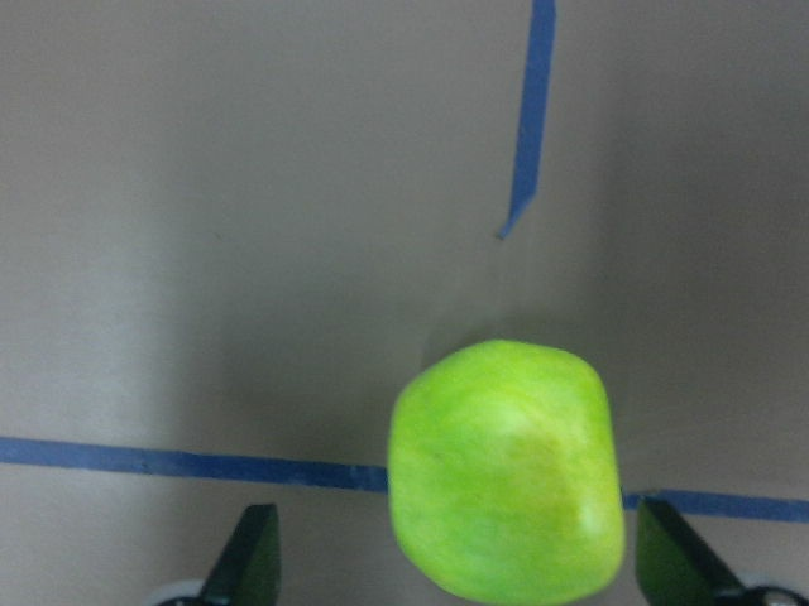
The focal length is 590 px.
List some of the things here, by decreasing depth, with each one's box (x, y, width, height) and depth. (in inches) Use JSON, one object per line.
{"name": "blue tape strip", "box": [623, 490, 186, 34], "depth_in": 9.6}
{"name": "blue tape strip", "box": [0, 437, 387, 55], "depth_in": 8.9}
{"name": "blue tape strip", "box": [499, 0, 57, 239], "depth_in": 8.9}

